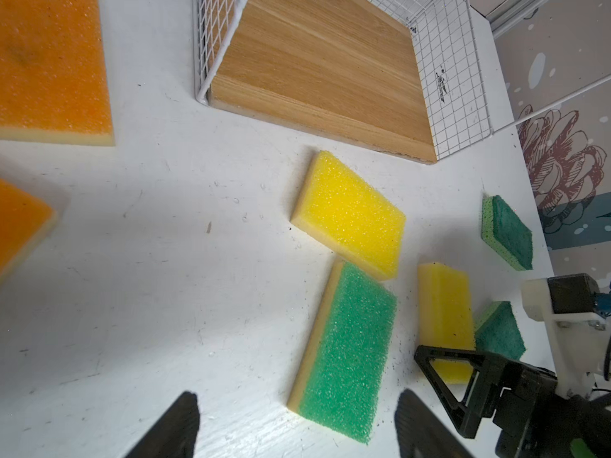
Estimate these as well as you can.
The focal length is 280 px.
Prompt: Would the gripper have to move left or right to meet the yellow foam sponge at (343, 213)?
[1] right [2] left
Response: [1]

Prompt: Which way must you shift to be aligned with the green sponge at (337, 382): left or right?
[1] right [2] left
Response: [1]

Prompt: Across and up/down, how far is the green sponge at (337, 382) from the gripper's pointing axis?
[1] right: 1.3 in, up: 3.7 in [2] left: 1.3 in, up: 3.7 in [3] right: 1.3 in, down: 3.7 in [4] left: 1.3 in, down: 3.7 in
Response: [3]

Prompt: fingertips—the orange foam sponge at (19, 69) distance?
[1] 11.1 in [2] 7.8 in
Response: [2]

